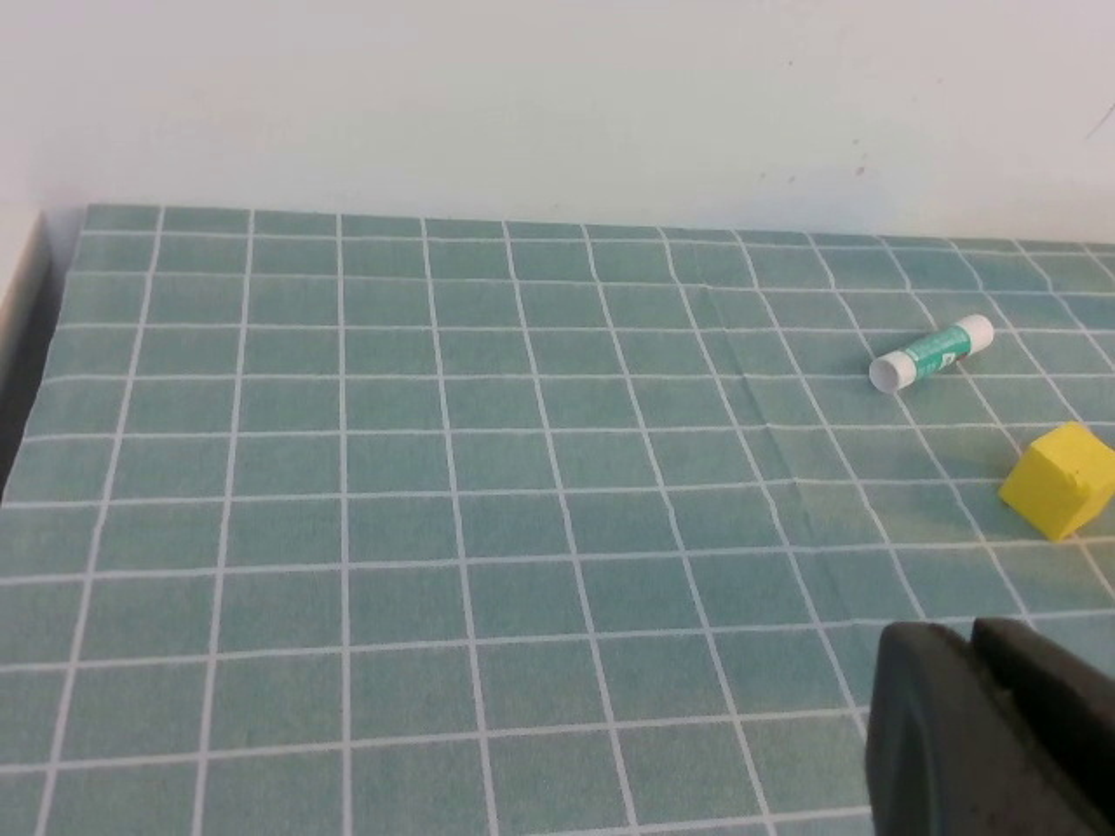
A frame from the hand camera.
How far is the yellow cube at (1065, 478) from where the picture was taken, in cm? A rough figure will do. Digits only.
48
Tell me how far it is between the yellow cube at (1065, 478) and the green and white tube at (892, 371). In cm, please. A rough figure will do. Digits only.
11
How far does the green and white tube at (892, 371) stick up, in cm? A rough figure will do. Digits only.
2
